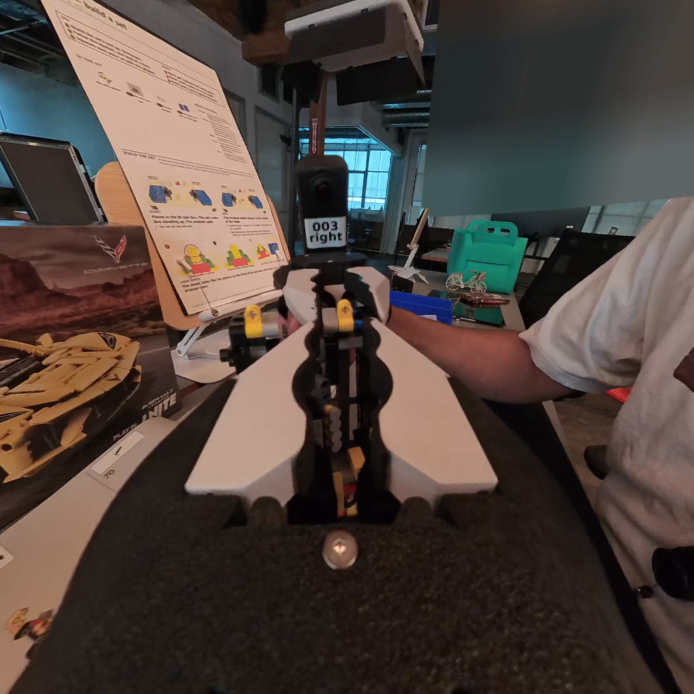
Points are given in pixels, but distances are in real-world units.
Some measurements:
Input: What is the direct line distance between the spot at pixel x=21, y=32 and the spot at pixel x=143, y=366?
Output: approx 4.778m
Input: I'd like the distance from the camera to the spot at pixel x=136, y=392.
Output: Maybe 0.373m.
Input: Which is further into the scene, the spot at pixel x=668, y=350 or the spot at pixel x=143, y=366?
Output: That's the spot at pixel x=143, y=366.
